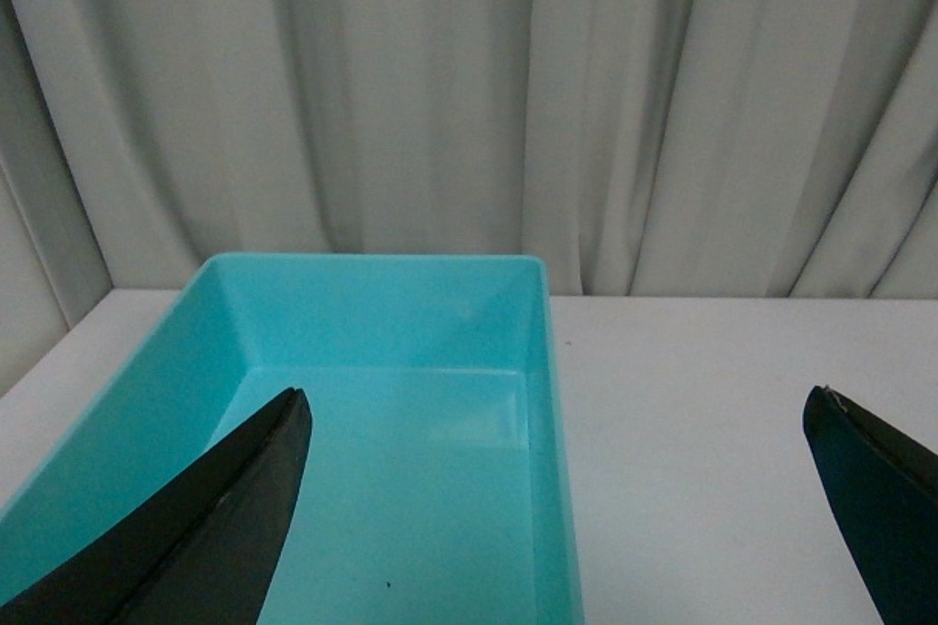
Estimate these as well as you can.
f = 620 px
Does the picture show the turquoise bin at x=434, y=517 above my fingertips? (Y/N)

N.

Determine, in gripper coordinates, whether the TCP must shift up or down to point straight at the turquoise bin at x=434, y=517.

Down.

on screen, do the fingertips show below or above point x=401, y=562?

Above.

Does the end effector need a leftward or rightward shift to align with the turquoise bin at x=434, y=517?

Left.

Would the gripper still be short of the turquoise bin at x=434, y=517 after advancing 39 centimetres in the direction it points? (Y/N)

N.

